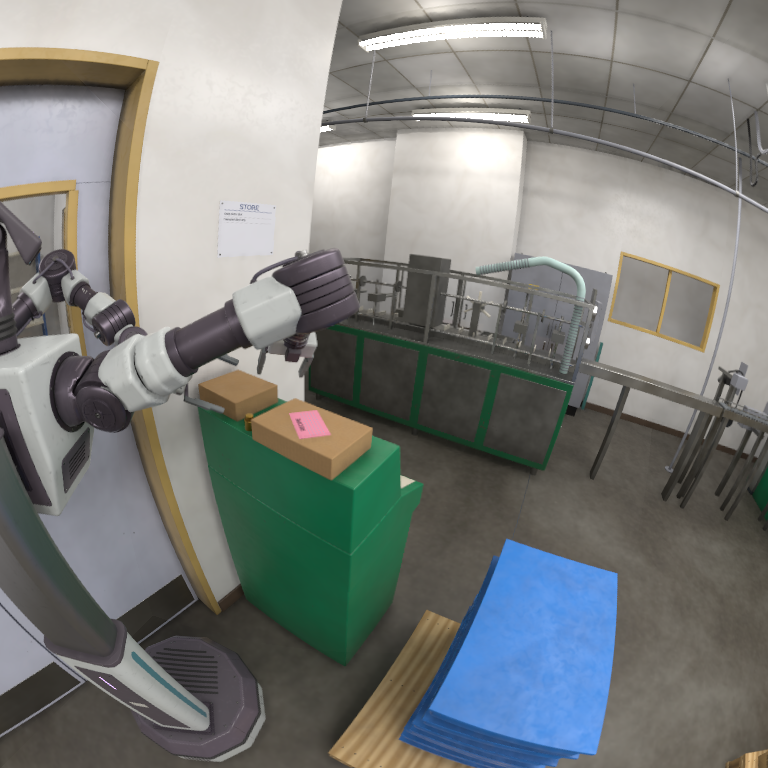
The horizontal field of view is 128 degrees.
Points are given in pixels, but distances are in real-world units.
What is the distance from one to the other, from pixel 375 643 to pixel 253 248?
1711 millimetres

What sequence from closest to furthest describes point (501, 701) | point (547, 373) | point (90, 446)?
point (90, 446) → point (501, 701) → point (547, 373)

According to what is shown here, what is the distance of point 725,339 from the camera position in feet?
9.06

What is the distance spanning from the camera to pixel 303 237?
1.22 m

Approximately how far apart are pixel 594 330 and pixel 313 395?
2.86 m

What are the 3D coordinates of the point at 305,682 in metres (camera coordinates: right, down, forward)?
(-0.331, 1.261, 1.032)

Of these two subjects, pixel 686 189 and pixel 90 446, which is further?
pixel 686 189

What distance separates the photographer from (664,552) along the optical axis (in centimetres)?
169.3

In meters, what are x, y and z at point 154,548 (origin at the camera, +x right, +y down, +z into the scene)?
(-0.919, 0.659, 1.046)

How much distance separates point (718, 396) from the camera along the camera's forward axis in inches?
82.17

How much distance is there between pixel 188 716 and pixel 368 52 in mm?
3631

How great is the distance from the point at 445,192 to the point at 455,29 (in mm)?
2516

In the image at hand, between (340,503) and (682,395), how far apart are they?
273.0 cm

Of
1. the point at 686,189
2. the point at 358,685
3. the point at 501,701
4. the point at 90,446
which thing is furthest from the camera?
the point at 686,189

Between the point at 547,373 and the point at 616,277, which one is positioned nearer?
the point at 547,373

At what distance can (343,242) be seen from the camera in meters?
5.09

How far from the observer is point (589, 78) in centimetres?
155.7

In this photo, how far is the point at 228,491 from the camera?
1.02 meters

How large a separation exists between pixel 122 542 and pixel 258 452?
2.469 feet

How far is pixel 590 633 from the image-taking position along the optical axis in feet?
2.08

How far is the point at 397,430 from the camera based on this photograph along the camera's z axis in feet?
10.28

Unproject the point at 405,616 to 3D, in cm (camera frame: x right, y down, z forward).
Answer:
(10.6, 114.5, 141.7)
